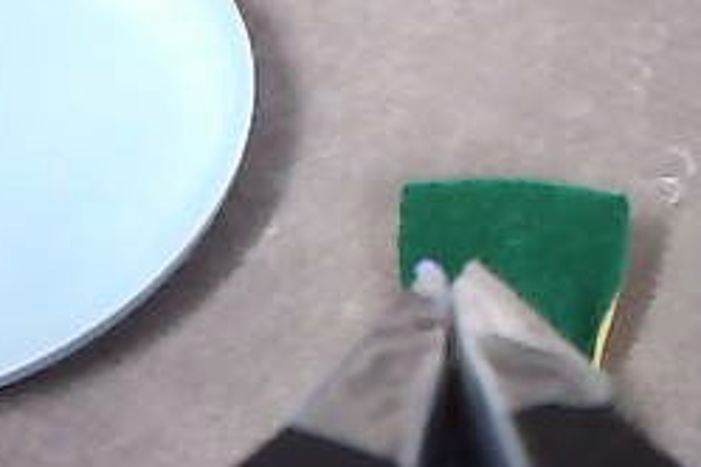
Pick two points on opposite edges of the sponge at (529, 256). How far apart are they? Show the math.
Actual size ≈ 6.6 cm
Endpoints: (400, 220), (619, 281)
Size in the image = √((619 − 400)² + (281 − 220)²) = 227 px
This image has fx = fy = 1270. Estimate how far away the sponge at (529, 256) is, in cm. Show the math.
Depth = focal length × actual size / size in the image = 1270 × 6.6 / 227 = 36.9 cm
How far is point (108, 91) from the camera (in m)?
0.436
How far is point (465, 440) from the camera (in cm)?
11.3
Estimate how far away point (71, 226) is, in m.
0.403
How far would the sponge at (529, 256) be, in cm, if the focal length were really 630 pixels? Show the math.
Depth = focal length × actual size / size in the image = 630 × 6.6 / 227 = 18.3 cm
